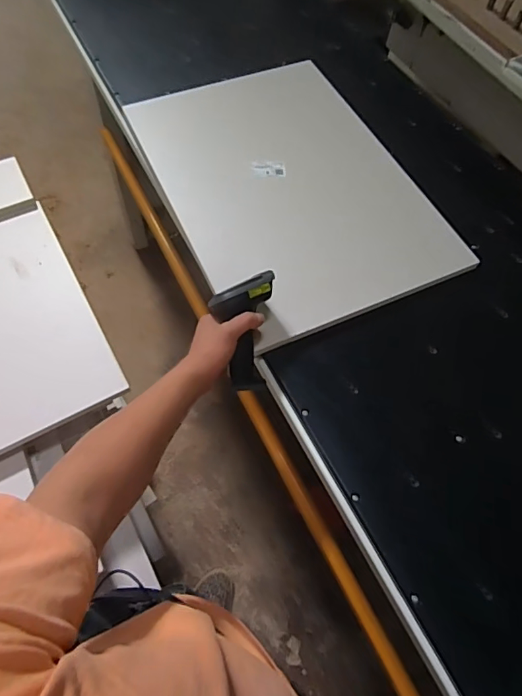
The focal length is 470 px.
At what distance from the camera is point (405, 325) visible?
2.355ft

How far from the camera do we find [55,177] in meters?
1.962

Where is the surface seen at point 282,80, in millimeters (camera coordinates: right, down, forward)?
(39, -507, 873)

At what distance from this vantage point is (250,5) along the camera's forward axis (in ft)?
3.654

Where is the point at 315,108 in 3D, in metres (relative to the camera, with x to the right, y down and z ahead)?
(0.102, -0.454, 0.877)

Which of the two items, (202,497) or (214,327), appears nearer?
(214,327)

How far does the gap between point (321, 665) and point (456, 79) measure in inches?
65.05

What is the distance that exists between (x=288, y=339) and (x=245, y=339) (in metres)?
0.076

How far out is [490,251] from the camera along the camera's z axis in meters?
0.800

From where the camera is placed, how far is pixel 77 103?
242.0 cm

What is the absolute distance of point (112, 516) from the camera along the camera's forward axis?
1.427ft

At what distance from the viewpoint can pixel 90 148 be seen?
216.6 centimetres

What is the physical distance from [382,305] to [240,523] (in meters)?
1.021

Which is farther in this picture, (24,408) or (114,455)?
(24,408)

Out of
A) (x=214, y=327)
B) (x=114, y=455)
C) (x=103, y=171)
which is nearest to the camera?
(x=114, y=455)

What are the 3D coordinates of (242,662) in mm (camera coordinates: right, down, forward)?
(-20, 313, 480)

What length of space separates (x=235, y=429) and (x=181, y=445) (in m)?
0.191

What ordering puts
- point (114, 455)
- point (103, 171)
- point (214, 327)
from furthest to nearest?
point (103, 171)
point (214, 327)
point (114, 455)

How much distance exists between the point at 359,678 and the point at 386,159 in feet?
4.424

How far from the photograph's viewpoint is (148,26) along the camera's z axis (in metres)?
1.070

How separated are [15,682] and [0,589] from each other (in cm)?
6.7

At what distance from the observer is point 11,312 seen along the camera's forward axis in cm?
86.8

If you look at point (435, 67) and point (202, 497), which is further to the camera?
point (202, 497)
